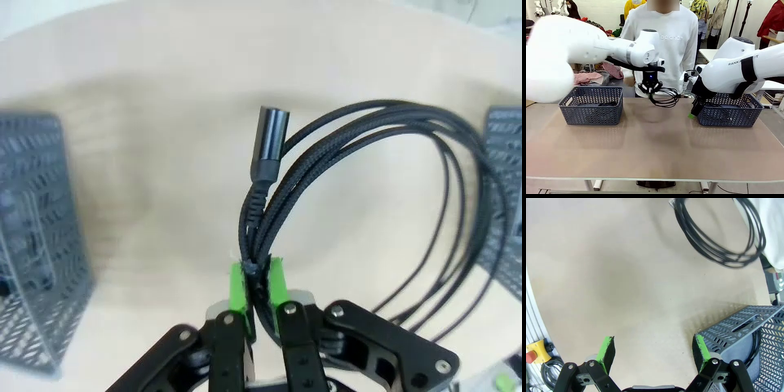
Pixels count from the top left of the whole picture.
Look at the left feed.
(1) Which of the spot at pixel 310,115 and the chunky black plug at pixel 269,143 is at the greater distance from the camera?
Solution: The spot at pixel 310,115.
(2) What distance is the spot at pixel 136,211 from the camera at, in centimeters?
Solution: 26.5 cm.
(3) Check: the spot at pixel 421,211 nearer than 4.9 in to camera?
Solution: No.
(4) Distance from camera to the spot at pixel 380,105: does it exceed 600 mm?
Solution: No.
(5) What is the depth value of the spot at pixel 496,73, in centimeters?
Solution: 25.2 cm.
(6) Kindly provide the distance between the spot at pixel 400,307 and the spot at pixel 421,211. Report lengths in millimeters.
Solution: 136 mm.
